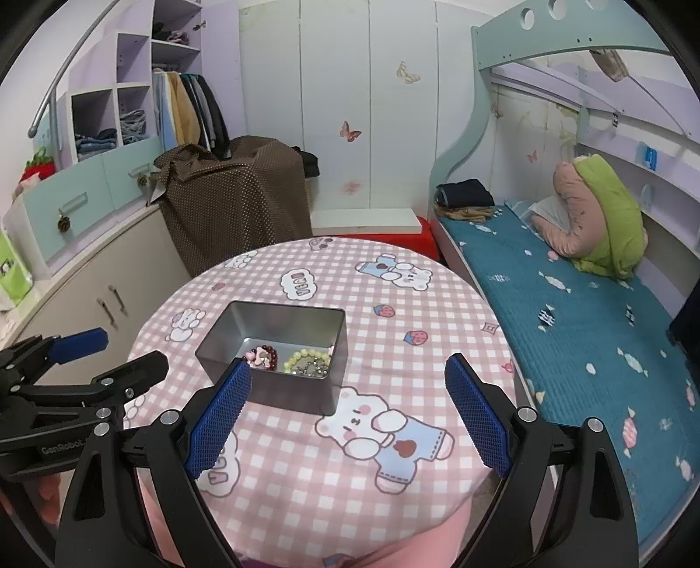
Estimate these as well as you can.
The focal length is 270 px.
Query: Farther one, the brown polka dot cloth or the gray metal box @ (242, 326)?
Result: The brown polka dot cloth
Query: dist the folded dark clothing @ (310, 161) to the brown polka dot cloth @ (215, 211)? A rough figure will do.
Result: Around 692 mm
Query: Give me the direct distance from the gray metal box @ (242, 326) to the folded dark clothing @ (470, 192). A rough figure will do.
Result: Around 1453 mm
